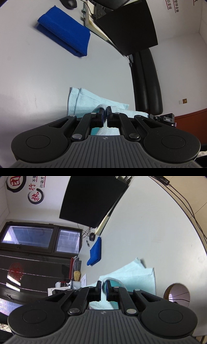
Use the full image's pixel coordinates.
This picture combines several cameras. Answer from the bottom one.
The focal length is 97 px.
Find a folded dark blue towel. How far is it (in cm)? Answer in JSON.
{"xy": [95, 253], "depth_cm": 50.2}
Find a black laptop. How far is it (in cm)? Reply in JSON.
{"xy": [90, 199], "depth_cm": 35.9}
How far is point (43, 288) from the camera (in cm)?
126.7
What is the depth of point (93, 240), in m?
0.651
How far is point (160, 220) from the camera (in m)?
0.178
